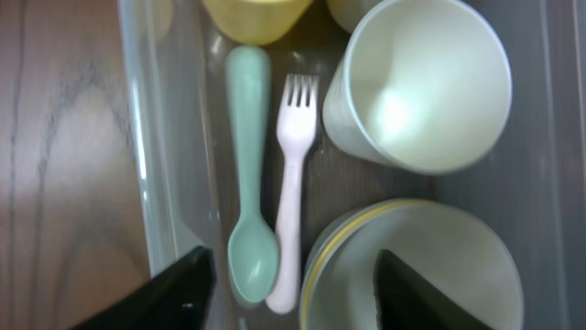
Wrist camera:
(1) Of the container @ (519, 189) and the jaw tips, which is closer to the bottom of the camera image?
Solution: The jaw tips.
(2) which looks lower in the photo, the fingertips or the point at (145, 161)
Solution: The fingertips.
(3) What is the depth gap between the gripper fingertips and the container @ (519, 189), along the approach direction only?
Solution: 5.3in.
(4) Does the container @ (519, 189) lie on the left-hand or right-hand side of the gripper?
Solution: Right.
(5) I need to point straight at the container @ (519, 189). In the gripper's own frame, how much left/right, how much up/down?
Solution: 7.2in to the right / 1.8in down.
